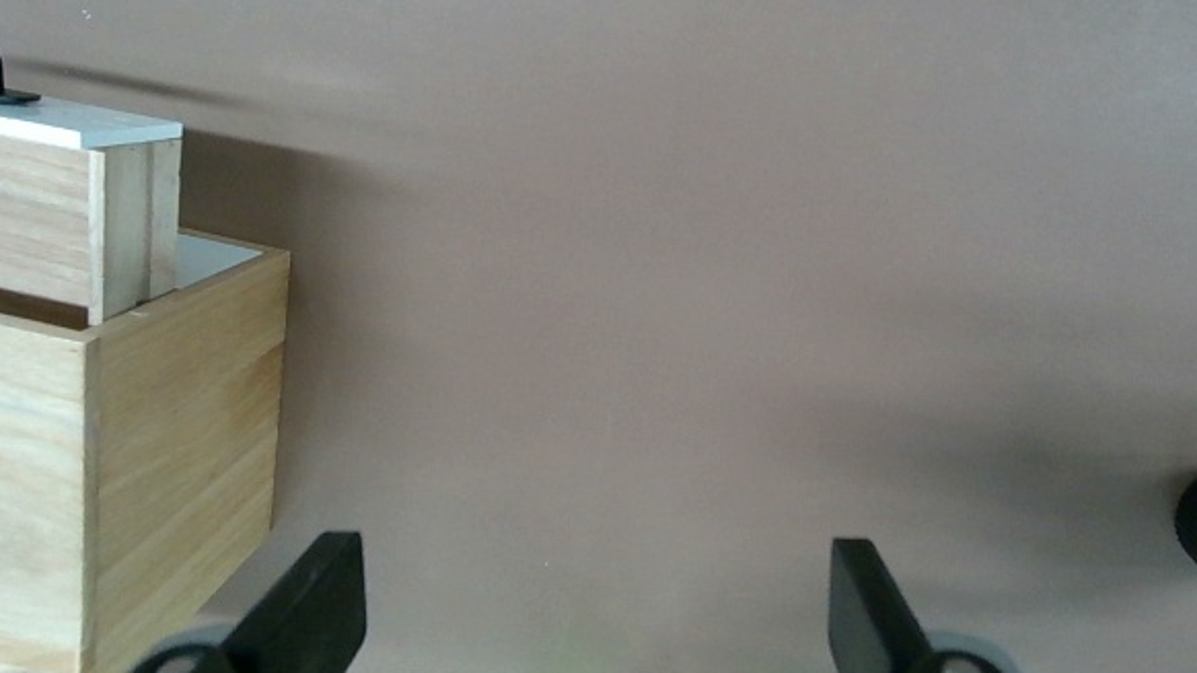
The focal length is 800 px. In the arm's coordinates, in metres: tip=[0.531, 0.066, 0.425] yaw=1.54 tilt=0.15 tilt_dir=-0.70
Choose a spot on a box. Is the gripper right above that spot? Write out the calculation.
Box: pixel (132, 420)
Going straight down, the gripper lands at: (689, 215)
Offset right in the image: about -0.318 m
Offset up in the image: about -0.096 m
Image right, in the arm's axes = (cos(yaw), sin(yaw)) = (cos(1.54), sin(1.54)) = (0.031, 1.000)
Image up, in the arm's axes = (-sin(yaw), cos(yaw)) = (-1.000, 0.031)
Move = offset right * image right + offset up * image up = -0.318 * (0.031, 1.000) + (-0.096) * (-1.000, 0.031) = (0.086, -0.321) m
Target = tip + move = (0.531, 0.066) + (0.086, -0.321) = (0.617, -0.255) m
Distance to move = sqrt(0.086^2 + (-0.321)^2) = 0.332 m
Lined up (within 0.02 m)? 0.332 >= 0.02, so no
